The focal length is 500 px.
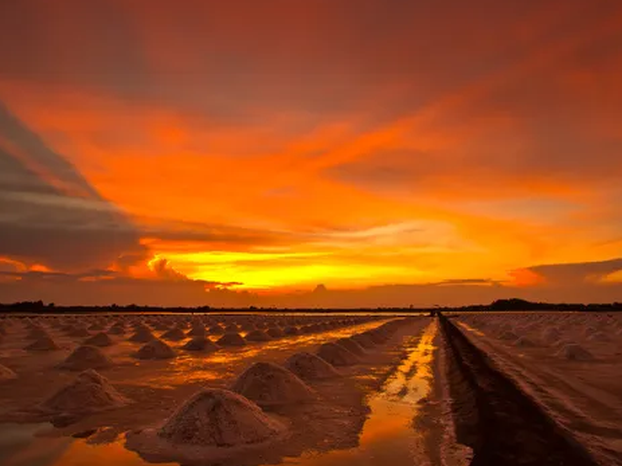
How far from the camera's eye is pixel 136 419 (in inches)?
412

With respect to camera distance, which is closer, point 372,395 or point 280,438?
point 280,438

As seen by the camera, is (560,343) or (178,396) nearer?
(178,396)

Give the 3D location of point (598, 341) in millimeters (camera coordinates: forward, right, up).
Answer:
(33816, 19188, -7306)

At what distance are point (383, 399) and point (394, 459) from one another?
537cm

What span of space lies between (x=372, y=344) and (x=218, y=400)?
71.3 feet

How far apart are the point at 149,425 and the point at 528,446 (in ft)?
23.1

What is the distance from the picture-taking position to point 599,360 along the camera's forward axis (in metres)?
23.2

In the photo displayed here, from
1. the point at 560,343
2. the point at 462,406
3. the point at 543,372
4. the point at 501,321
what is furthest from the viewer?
the point at 501,321

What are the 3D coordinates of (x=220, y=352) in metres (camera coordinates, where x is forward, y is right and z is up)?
(26.32, -4.81, -6.40)

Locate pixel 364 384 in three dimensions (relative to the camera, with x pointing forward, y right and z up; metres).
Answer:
(15.70, 1.68, -4.80)

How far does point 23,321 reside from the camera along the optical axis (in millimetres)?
60858

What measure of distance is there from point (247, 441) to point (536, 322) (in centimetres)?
6096

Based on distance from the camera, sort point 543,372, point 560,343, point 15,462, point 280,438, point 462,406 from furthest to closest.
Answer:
point 560,343 > point 543,372 > point 462,406 > point 280,438 > point 15,462

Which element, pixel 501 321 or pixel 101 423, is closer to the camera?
pixel 101 423

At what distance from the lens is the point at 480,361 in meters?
22.0

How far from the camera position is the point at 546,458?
7.72 m

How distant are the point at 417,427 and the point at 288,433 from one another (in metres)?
2.66

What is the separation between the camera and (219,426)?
8701 mm

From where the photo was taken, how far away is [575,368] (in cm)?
2030

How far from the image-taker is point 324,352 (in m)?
20.8

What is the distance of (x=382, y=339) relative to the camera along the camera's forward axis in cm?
3376

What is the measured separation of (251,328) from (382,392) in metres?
36.6
